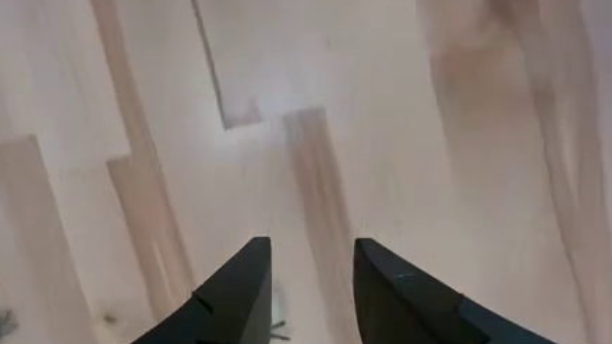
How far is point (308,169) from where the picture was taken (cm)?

About 19.2 centimetres.

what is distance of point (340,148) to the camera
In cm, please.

The camera is 19.0 centimetres from point (340,148).

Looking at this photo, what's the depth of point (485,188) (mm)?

Somewhere near 187 millimetres.

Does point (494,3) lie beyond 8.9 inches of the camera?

Nope.

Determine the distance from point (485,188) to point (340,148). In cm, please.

Best guess: 6.0 centimetres.

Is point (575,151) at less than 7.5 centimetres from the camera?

Nope.

